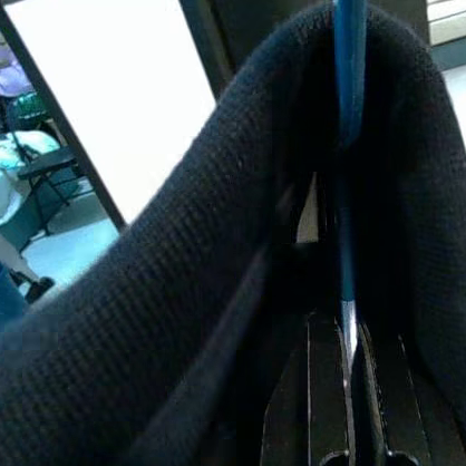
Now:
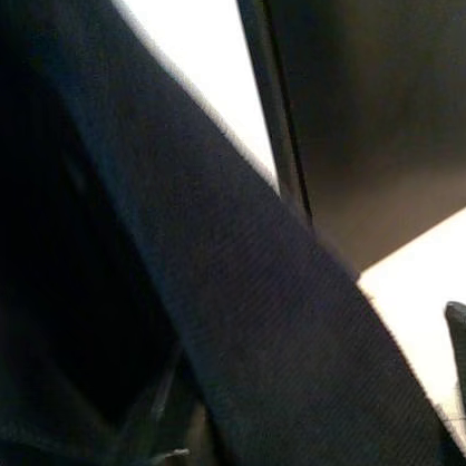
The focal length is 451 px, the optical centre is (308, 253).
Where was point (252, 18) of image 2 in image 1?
[204, 33]
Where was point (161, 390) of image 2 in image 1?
on the gripper
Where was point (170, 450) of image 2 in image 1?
on the gripper
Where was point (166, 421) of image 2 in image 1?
on the gripper
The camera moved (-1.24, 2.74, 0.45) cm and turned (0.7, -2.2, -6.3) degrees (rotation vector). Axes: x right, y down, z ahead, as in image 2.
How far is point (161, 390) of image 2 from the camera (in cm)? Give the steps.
Same point in image 1: it moves with the camera, so can't triangulate
Depth by eye ≈ 7.5 cm
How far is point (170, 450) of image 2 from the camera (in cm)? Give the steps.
Same point in image 1: it moves with the camera, so can't triangulate
Depth by eye ≈ 6.7 cm
